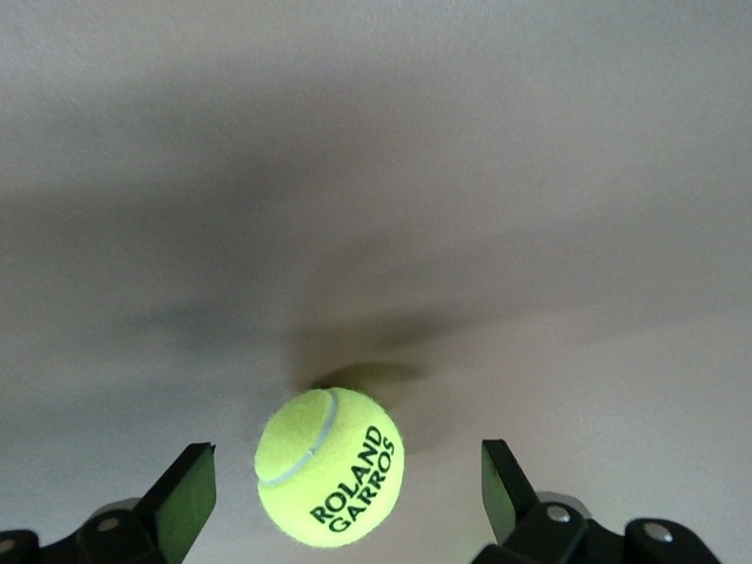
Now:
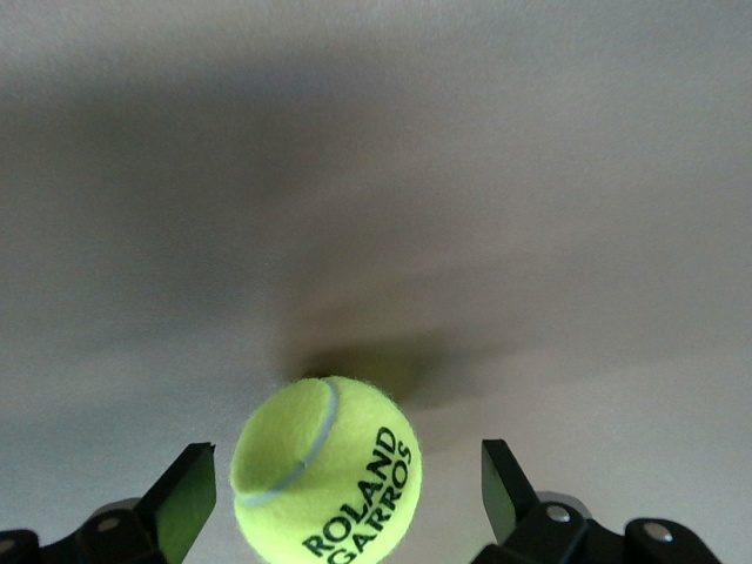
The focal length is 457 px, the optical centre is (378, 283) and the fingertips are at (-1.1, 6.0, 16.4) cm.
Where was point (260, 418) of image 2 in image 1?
[277, 419]
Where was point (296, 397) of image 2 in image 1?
[305, 403]
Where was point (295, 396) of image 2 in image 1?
[304, 402]
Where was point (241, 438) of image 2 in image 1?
[263, 434]
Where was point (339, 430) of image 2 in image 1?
[337, 428]
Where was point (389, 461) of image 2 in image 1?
[375, 451]
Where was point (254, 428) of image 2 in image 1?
[273, 426]
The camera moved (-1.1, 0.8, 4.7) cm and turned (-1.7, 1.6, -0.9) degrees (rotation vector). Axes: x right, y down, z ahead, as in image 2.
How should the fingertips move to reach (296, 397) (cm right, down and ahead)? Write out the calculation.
Match in image 1: (305, 403)
Lens distortion: small
Corrected for the turn = (305, 403) rotated by (1.7, -1.6, 0.9) degrees = (291, 388)
Disparity in y = 388 − 397 = -9 px, too small to triangulate
Depth ≈ 15.7 cm
Right of the camera = (x − centre x) × depth ÷ focal length = (296 − 378) × 15.7 ÷ 457 = -2.8 cm
Down from the camera = (y − centre y) × depth ÷ focal length = (397 − 283) × 15.7 ÷ 457 = 3.9 cm
From the fingertips = (right, down, depth) − fingertips = (-2.8, 3.9, 15.7) − (-1.1, 6.0, 16.4) = (-1.7, -2.1, -0.7) cm
Is that point where the fingertips would close? no
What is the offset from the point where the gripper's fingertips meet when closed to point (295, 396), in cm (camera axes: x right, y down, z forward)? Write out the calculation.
Match in image 1: (304, 402)
Lens distortion: small
Corrected for the turn = (304, 402) rotated by (1.7, -1.6, 0.9) degrees = (290, 387)
Disparity in y = 387 − 396 = -9 px, too small to triangulate
Depth ≈ 15.8 cm
Right of the camera = (x − centre x) × depth ÷ focal length = (295 − 378) × 15.8 ÷ 457 = -2.9 cm
Down from the camera = (y − centre y) × depth ÷ focal length = (396 − 283) × 15.8 ÷ 457 = 3.9 cm
From the fingertips = (right, down, depth) − fingertips = (-2.9, 3.9, 15.8) − (-1.1, 6.0, 16.4) = (-1.8, -2.1, -0.6) cm
Is that point where the fingertips would close? no
